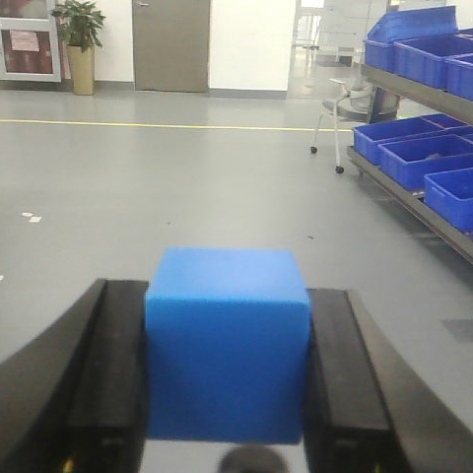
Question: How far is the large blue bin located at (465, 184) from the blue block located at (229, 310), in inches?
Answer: 99.3 in

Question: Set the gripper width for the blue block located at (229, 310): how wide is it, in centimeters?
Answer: 3.2 cm

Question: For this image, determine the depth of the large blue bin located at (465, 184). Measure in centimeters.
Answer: 231.1 cm

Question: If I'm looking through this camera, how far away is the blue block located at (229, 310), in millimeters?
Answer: 96 mm

